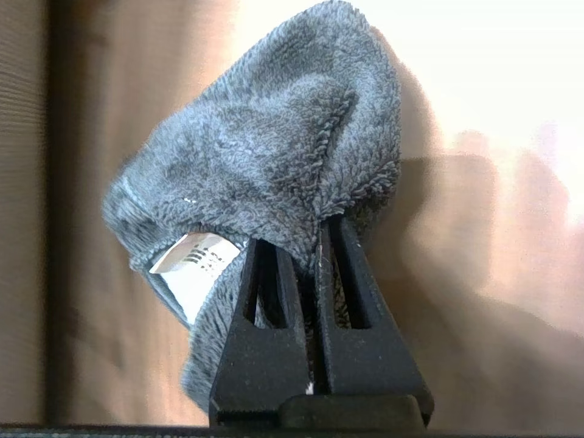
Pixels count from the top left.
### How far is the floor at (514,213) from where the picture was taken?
0.110 metres.

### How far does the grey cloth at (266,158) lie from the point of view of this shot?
0.107 metres.

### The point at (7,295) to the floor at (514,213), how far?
0.233 metres.

